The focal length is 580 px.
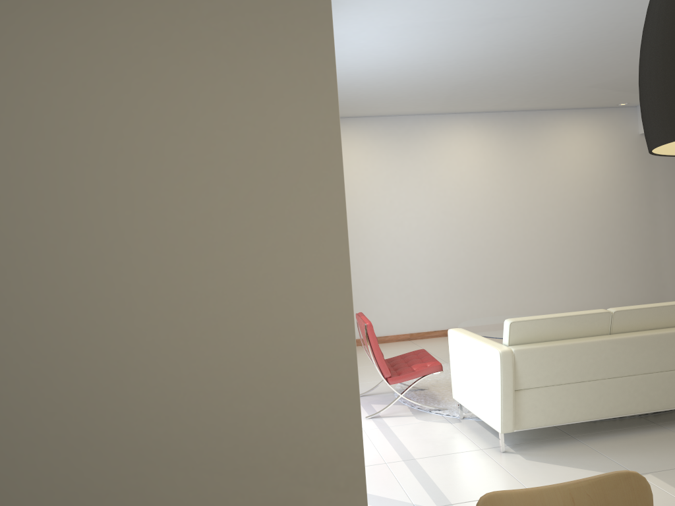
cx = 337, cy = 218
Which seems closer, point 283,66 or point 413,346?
point 283,66

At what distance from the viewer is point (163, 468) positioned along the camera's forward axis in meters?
2.05

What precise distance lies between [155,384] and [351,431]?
2.40 ft

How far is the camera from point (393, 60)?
5568 millimetres

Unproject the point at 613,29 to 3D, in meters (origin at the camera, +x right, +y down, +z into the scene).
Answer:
(2.41, -1.65, 5.10)

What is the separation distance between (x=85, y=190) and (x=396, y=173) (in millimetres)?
6488

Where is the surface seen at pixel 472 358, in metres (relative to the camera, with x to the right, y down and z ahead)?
(1.01, 1.04, 4.35)

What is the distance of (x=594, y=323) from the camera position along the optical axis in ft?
13.4

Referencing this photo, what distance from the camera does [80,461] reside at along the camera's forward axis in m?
2.00

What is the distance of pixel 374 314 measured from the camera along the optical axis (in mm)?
8147

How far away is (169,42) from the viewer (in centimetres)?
210

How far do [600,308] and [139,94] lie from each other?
8.33m

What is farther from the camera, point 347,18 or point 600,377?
point 347,18

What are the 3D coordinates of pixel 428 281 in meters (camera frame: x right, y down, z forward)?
(1.30, 0.89, 8.30)

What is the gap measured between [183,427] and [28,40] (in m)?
1.46

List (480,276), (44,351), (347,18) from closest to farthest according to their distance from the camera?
(44,351)
(347,18)
(480,276)

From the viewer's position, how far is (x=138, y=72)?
2080 millimetres

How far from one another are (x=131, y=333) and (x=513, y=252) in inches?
287

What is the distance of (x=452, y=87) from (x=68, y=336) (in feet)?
18.7

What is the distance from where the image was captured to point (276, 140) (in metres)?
2.16

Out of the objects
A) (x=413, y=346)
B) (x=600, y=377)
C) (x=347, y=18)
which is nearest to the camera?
(x=600, y=377)

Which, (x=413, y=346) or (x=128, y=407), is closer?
(x=128, y=407)

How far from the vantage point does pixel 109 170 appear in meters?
2.05
